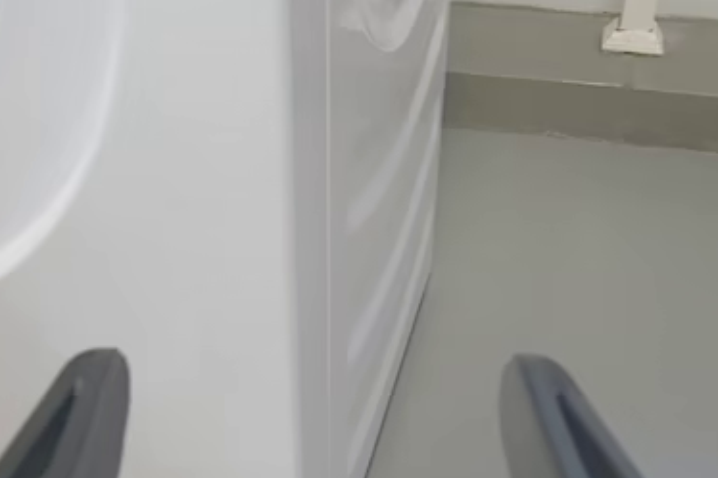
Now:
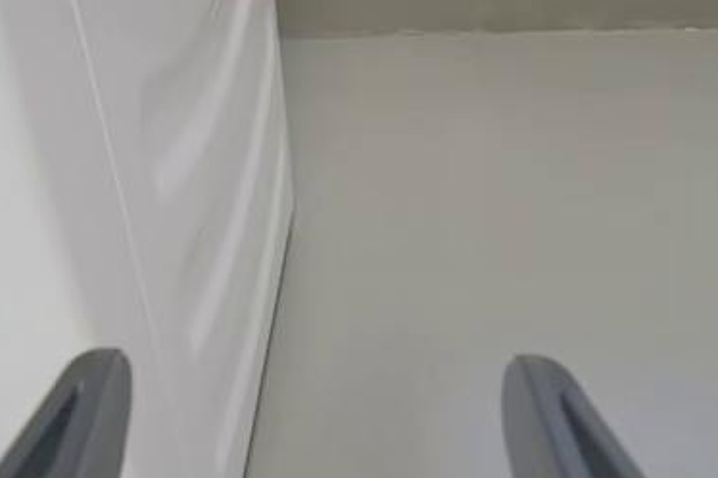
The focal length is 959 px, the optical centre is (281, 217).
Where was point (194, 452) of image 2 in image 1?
[337, 446]
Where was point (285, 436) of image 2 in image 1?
[400, 465]
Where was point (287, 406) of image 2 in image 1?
[405, 439]
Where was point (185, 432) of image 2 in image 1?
[334, 427]
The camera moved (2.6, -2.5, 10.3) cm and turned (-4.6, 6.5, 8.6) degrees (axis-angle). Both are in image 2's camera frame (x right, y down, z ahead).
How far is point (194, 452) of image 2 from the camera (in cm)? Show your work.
Match in image 1: (337, 446)
Lens distortion: small
Without the rotation = (337, 446) rotated by (4.6, -6.5, -8.6) degrees = (256, 363)
Parallax in y = 363 - 452 = -89 px
Pixels from centre = 363 - 217 = 146 px
Depth = (focal length · move down - pixels from centre · move ahead) / parallax = (959 · (-2.5) - 146 · 10.3) / (-89) = (-2397.5 - 1503.8) / (-89) = -3901.3 / (-89) = 43.8 cm
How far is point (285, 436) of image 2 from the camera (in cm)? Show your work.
Match in image 1: (400, 465)
Lens distortion: small
Without the rotation = (400, 465) rotated by (4.6, -6.5, -8.6) degrees = (319, 371)
Parallax in y = 371 - 436 = -65 px
Pixels from centre = 371 - 217 = 154 px
Depth = (focal length · move down - pixels from centre · move ahead) / parallax = (959 · (-2.5) - 154 · 10.3) / (-65) = (-2397.5 - 1586.2) / (-65) = -3983.7 / (-65) = 61.3 cm
